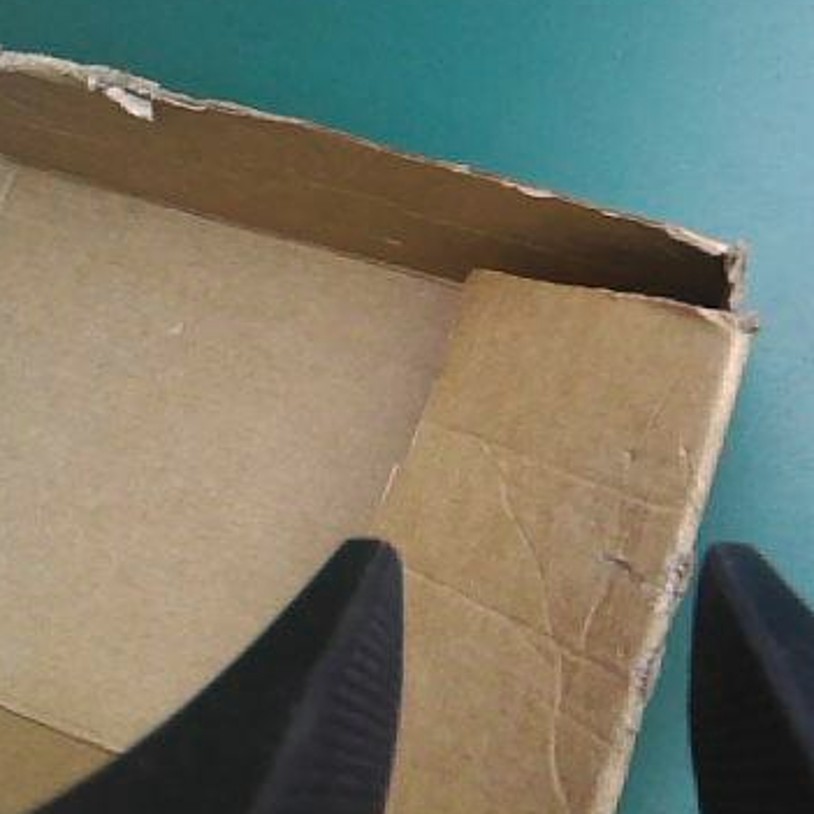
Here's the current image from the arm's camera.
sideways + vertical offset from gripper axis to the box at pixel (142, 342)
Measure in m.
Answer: left 0.132m / down 0.068m
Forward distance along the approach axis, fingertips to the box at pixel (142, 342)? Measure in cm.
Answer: 25.2cm
